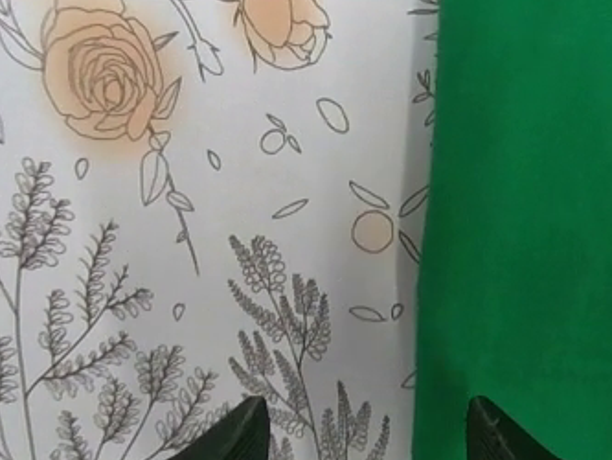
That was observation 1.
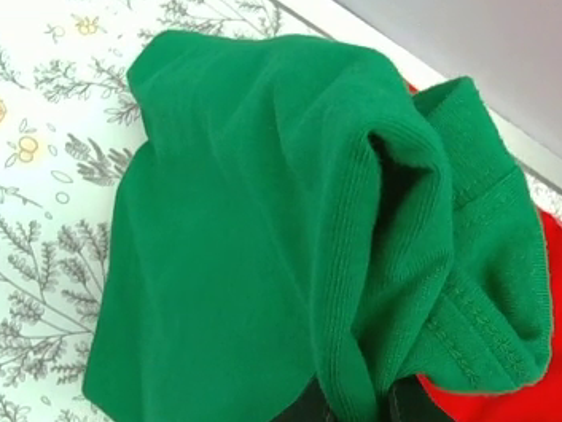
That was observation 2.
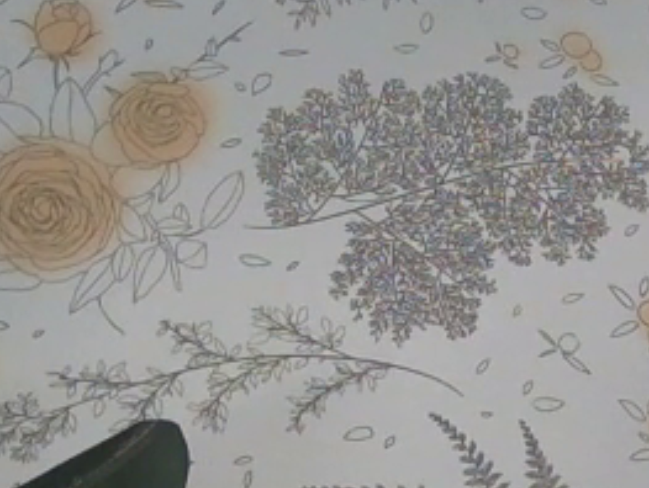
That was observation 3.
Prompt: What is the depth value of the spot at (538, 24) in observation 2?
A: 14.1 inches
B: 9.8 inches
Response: A

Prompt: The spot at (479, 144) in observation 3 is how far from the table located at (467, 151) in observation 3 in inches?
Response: 0.2 inches

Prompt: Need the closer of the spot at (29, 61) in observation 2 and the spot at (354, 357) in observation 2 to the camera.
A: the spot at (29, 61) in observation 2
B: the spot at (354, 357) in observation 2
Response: B

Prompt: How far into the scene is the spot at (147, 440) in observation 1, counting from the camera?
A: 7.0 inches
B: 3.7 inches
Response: A

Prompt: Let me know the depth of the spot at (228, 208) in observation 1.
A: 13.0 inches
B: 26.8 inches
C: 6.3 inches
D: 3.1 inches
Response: C

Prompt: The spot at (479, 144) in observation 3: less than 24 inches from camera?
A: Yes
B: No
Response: A

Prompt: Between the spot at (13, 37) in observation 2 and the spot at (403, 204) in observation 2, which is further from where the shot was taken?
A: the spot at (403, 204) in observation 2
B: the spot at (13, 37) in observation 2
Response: B

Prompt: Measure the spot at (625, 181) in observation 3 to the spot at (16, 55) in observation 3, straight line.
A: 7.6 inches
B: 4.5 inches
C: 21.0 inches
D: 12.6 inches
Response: A

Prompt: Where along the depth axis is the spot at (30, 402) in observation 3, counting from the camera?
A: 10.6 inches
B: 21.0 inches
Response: A

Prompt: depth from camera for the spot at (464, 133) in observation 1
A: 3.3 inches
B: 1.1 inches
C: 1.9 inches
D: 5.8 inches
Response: D

